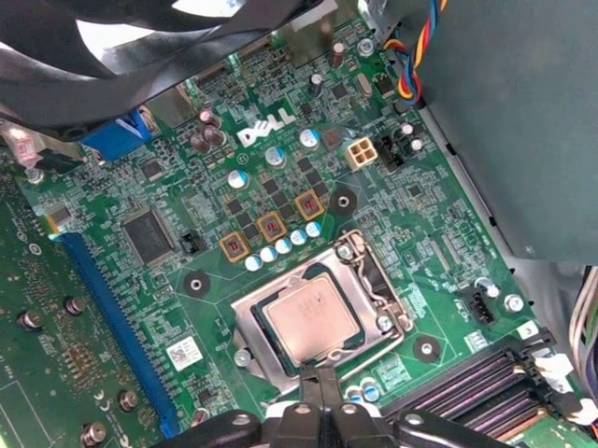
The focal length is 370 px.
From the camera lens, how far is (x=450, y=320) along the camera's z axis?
166mm

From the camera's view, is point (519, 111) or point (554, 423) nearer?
point (519, 111)

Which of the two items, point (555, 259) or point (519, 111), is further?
point (555, 259)

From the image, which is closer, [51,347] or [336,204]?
[51,347]

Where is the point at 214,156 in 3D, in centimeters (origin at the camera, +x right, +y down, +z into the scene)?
(-3.8, -3.3, 16.7)

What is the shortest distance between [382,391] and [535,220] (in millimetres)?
97

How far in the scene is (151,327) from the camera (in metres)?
0.166

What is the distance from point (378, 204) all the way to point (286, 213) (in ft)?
0.138

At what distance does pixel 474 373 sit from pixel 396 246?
0.065 meters

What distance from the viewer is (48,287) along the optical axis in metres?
0.133

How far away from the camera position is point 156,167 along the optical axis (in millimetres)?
166

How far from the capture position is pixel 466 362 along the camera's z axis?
0.537ft

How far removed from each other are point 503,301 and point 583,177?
73mm

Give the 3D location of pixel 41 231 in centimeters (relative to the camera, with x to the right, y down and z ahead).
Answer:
(-10.3, 0.1, 14.6)

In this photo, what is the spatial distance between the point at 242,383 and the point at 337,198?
93mm

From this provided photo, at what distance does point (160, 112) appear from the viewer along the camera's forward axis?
0.147m

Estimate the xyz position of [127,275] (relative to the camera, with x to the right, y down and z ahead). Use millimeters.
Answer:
(-78, 21, 166)

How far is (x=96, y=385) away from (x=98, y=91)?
0.327 ft

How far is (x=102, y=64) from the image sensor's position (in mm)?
101

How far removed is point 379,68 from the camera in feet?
0.554

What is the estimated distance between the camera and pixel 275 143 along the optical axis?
168 mm
